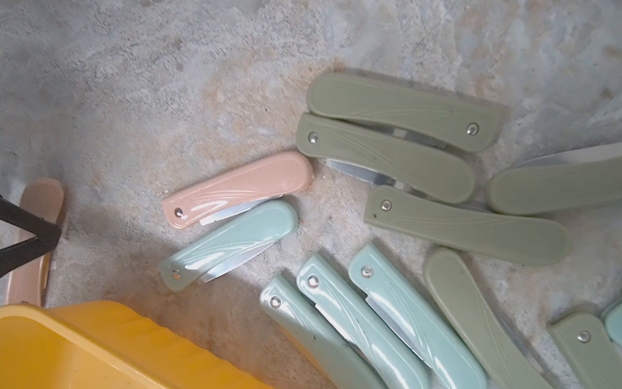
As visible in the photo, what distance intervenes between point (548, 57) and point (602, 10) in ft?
0.092

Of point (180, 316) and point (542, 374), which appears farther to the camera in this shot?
point (180, 316)

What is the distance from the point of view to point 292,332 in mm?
201

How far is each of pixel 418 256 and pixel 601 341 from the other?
0.094 meters

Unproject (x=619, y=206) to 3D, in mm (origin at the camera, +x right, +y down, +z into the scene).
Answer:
(152, 6, 167)

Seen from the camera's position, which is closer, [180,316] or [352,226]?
[352,226]

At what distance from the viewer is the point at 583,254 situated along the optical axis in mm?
171

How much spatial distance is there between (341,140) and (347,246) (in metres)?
0.057

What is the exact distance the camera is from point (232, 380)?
18.9cm

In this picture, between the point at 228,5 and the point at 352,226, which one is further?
the point at 228,5

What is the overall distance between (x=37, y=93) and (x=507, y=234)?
13.01 inches

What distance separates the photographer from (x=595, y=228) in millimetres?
170

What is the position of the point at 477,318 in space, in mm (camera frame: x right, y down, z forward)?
(87, 61, 173)

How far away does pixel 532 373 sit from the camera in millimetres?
165

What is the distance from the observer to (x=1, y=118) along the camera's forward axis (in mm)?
280

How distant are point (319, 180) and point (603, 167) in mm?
142

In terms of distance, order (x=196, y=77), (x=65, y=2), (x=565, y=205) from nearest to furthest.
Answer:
(x=565, y=205) < (x=196, y=77) < (x=65, y=2)

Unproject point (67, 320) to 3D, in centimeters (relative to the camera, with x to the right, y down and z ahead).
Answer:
(-13.0, 6.3, 18.0)

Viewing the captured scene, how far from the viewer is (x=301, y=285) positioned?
7.86 inches

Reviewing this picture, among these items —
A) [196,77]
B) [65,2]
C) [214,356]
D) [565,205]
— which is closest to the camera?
[565,205]

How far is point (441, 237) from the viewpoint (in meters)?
0.183

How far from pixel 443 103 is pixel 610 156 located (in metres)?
0.082

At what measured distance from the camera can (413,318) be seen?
18.1cm
